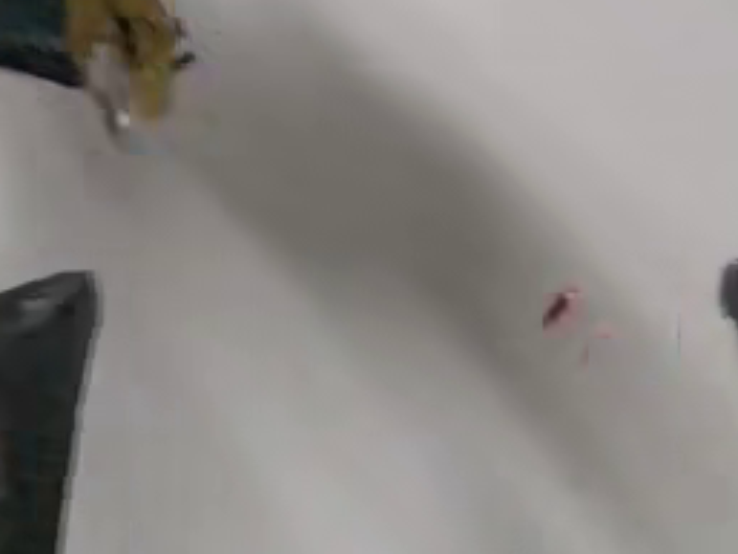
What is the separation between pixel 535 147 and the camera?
0.707ft

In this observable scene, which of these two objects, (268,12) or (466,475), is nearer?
(466,475)

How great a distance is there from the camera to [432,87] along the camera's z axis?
0.760 feet

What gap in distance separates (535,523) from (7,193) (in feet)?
0.496

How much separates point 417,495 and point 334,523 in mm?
15

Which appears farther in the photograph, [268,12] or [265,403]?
[268,12]

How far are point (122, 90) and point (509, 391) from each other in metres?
0.084

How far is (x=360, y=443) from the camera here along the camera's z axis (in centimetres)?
20.0

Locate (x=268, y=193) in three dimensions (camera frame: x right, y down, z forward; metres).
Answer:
(-0.021, -0.017, 0.234)

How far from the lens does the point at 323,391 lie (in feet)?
0.679

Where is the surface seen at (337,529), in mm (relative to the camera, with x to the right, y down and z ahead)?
(-5, 42, 193)

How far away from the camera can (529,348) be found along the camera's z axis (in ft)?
0.645

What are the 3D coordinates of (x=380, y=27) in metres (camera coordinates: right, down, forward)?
(0.003, -0.055, 0.245)

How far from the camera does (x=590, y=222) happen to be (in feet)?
0.667

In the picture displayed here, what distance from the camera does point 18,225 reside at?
0.259m

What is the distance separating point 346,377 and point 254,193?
0.163ft

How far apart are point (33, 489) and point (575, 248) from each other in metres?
0.135

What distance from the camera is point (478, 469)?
0.190 metres

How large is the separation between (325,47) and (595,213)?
7.7cm

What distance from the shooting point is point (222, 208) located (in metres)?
0.238
